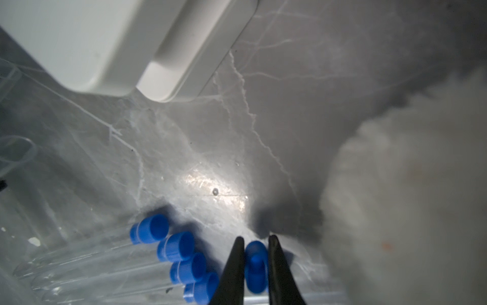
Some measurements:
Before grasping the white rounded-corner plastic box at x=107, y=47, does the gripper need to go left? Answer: Yes.
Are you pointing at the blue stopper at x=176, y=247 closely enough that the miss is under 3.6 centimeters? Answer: No.
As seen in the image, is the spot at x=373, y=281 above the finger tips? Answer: No.
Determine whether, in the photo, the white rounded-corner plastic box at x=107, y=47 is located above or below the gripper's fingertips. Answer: In the photo, the white rounded-corner plastic box at x=107, y=47 is above the gripper's fingertips.
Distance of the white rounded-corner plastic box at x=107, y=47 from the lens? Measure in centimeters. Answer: Maybe 4.2 centimeters.
